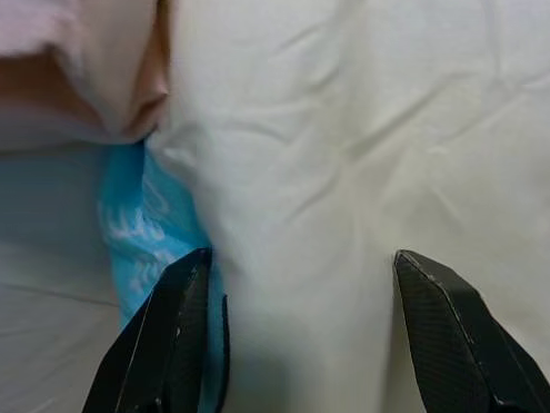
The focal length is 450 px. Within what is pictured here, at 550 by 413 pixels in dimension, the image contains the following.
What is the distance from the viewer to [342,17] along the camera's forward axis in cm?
10.1

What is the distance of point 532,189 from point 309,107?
6.9cm

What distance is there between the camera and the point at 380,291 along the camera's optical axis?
0.11 m

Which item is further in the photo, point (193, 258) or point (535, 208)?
point (535, 208)

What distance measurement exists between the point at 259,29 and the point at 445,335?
7.2 cm

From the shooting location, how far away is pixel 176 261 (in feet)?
0.32

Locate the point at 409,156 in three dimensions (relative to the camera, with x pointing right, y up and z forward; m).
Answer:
(0.034, 0.013, 0.112)

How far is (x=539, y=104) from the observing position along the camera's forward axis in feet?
0.38

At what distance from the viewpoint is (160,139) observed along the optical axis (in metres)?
0.10

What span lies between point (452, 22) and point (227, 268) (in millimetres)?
84

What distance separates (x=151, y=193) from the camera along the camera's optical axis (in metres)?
0.11

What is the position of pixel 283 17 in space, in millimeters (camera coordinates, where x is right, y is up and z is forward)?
(2, 41, 95)

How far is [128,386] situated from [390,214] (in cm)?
7.2

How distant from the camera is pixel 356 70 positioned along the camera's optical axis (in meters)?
0.10

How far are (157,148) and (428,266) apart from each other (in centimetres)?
6.6

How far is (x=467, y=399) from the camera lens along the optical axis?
0.08 meters

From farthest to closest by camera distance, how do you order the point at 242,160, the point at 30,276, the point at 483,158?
the point at 30,276 → the point at 483,158 → the point at 242,160

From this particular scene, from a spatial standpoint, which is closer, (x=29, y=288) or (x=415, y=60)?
(x=415, y=60)

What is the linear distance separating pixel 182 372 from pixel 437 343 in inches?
1.95

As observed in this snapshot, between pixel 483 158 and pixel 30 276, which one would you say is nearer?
pixel 483 158

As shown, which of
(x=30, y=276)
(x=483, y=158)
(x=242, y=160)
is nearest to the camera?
(x=242, y=160)

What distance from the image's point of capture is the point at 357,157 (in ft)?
0.35

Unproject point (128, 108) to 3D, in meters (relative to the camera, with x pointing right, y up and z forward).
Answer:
(-0.031, 0.021, 0.094)
